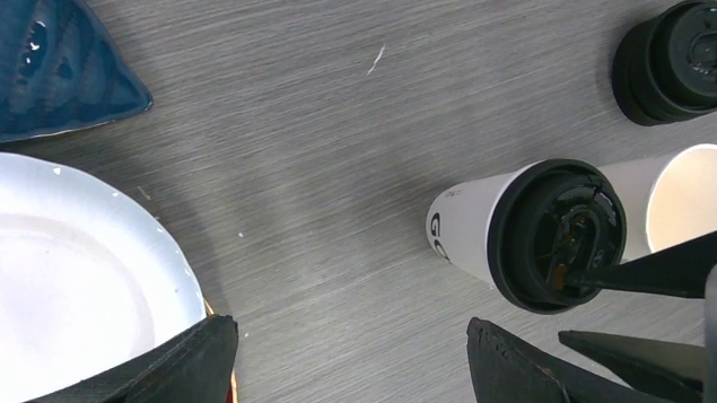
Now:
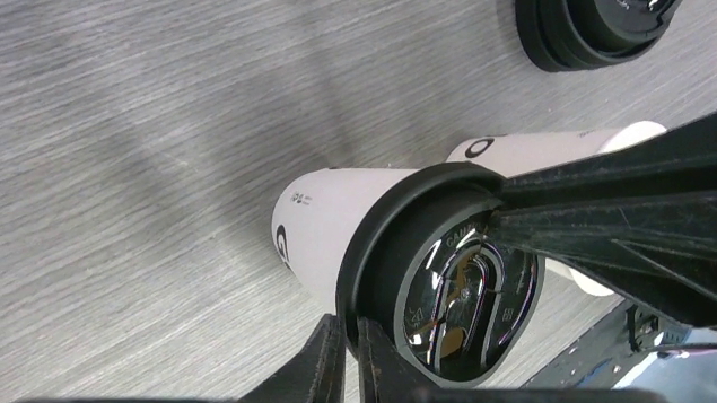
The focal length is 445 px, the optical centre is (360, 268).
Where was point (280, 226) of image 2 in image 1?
[436, 213]
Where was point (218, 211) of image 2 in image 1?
[390, 204]
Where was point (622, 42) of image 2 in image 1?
[704, 98]
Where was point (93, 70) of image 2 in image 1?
[333, 112]
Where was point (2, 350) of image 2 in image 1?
[257, 274]
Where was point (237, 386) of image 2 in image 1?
[385, 336]
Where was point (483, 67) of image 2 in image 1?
[585, 120]
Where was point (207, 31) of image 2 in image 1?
[397, 92]
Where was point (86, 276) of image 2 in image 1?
[308, 235]
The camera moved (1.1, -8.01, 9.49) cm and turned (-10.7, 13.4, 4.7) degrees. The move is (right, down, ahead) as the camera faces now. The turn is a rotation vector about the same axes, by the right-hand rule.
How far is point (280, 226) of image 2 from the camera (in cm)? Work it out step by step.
In image 1: (436, 213)
Lens distortion: small
Corrected for the turn = (436, 213) rotated by (10.7, -13.4, -4.7) degrees = (324, 124)
Parallax in y = 124 - 226 = -102 px
Pixels from centre = 124 - 268 = -144 px
Depth = (focal length * move down - pixels from centre * move ahead) / parallax = (445 * (-8.01) - (-144) * 9.49) / (-102) = (-3564.45 - (-1366.56)) / (-102) = -2197.89 / (-102) = 21.5 cm
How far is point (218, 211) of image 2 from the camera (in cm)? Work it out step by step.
In image 1: (390, 204)
Lens distortion: small
Corrected for the turn = (390, 204) rotated by (10.7, -13.4, -4.7) degrees = (275, 116)
Parallax in y = 116 - 211 = -95 px
Pixels from centre = 116 - 268 = -152 px
Depth = (focal length * move down - pixels from centre * move ahead) / parallax = (445 * (-8.01) - (-152) * 9.49) / (-95) = (-3564.45 - (-1442.48)) / (-95) = -2121.97 / (-95) = 22.3 cm
